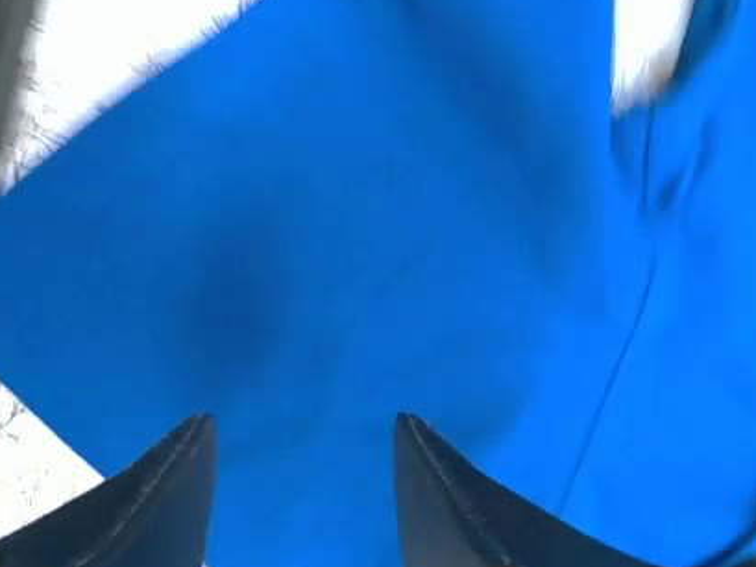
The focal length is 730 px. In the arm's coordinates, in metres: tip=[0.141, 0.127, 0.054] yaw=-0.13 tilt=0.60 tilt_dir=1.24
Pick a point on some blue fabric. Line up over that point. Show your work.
Blue fabric: at (376, 207)
Spot straight below the gripper: (282, 364)
Offset right in the picture: about 0.023 m
Offset up in the picture: about 0.040 m
Picture right, in the arm's axes = (cos(yaw), sin(yaw)) = (cos(-0.13), sin(-0.13)) = (0.992, -0.130)
Picture up, in the arm's axes = (-sin(yaw), cos(yaw)) = (0.130, 0.992)
Move = offset right * picture right + offset up * picture up = 0.023 * (0.992, -0.130) + 0.040 * (0.130, 0.992) = (0.028, 0.037) m
New position = tip + move = (0.141, 0.127) + (0.028, 0.037) = (0.169, 0.164) m
Length of the move = sqrt(0.028^2 + 0.037^2) = 0.046 m
Lined up to begin with (within 0.02 m)? 0.046 >= 0.02, so no
